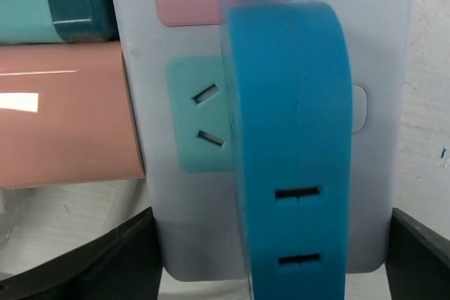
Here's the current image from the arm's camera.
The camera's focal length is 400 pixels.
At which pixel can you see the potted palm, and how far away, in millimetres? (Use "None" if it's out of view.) None
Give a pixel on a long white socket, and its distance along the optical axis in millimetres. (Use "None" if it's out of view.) 383,42, 104 mm
